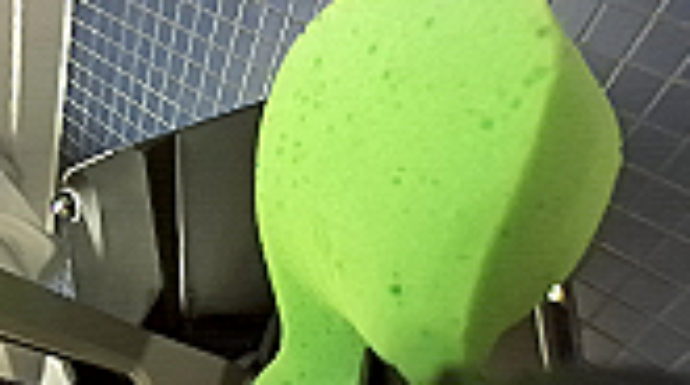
Q1. For this image, determine the depth of point (x=604, y=52). Reply in plain English.
A1. From where the picture was taken, point (x=604, y=52) is about 43.5 centimeters away.

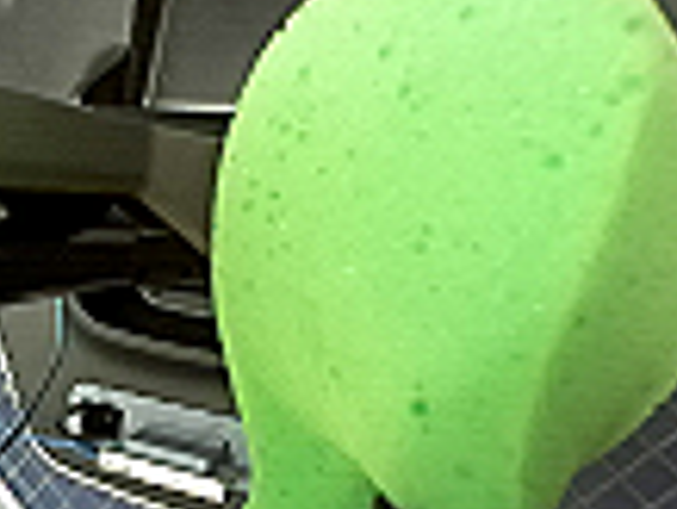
Q2. For this image, determine the depth of point (x=177, y=493). Reply in plain English.
A2. From where the picture was taken, point (x=177, y=493) is about 42.2 centimeters away.

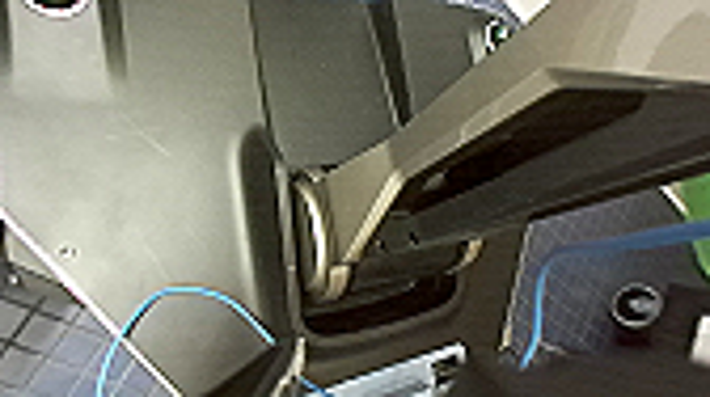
Q3. For this image, determine the depth of point (x=162, y=289). Reply in plain English.
A3. From where the picture was taken, point (x=162, y=289) is about 33.0 centimeters away.

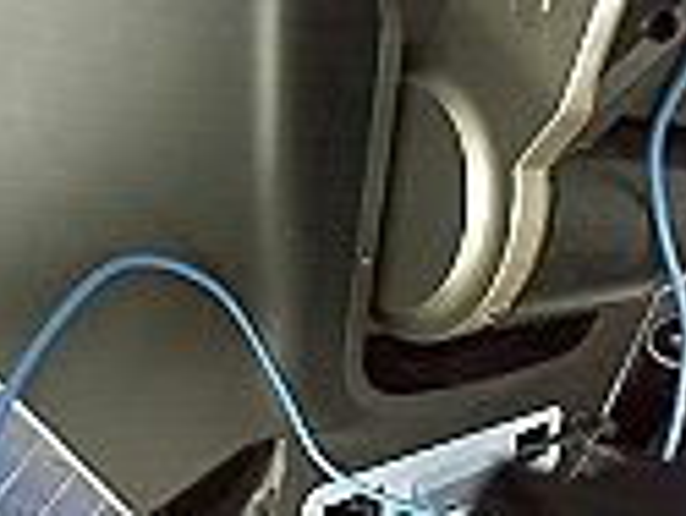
Q4. For this image, determine the depth of point (x=507, y=414). Reply in plain English.
A4. From where the picture was taken, point (x=507, y=414) is about 34.0 centimeters away.

